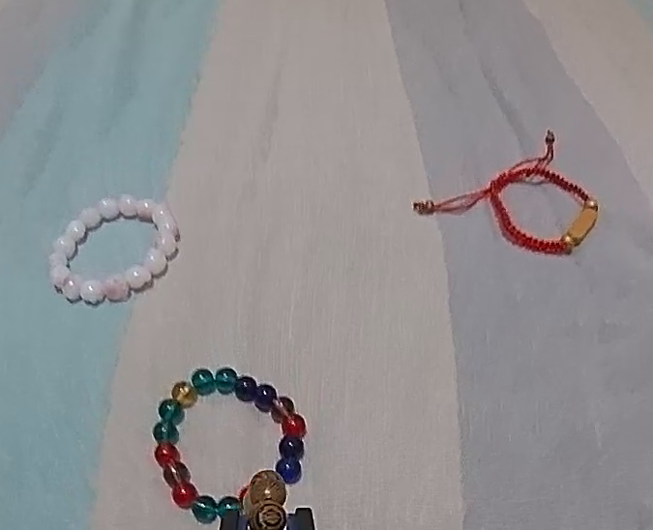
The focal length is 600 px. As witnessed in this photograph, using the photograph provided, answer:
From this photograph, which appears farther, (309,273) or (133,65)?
(133,65)

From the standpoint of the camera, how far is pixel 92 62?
465 millimetres

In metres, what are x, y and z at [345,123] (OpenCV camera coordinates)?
(0.013, -0.092, 0.380)

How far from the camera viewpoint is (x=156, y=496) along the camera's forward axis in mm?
217

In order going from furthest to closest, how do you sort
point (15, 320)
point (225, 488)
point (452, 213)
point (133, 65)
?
point (133, 65)
point (452, 213)
point (15, 320)
point (225, 488)

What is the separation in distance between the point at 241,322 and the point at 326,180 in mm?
108

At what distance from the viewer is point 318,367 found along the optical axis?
25.6 centimetres

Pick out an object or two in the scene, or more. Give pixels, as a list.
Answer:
- multicolour bracelet [228,445]
- red string bracelet [533,216]

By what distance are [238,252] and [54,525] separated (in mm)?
159

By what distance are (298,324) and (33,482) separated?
138 millimetres

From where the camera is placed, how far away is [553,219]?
31.5 cm

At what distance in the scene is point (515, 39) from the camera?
0.48 metres

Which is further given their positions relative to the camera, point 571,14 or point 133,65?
point 571,14

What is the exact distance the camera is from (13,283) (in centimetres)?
29.2

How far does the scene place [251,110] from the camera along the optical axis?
1.291 feet

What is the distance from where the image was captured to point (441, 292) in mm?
282

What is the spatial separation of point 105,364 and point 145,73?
275mm

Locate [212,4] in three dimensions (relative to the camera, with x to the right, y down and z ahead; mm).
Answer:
(-102, -255, 530)
